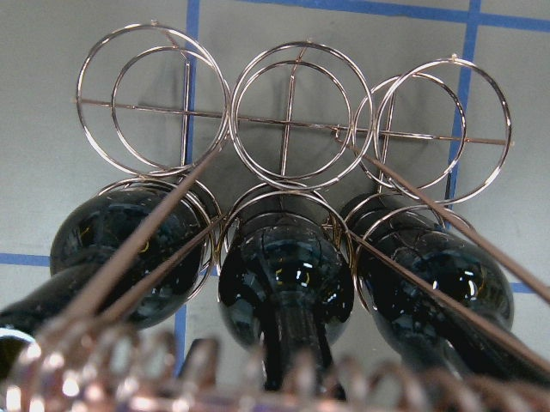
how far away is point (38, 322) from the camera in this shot 102 millimetres from the camera.
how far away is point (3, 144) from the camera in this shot 334 millimetres from the camera.
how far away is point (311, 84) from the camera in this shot 335 millimetres from the camera.
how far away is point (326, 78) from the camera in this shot 335 millimetres from the camera.
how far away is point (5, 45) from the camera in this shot 321 millimetres from the camera.
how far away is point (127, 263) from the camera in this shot 152 millimetres from the camera.
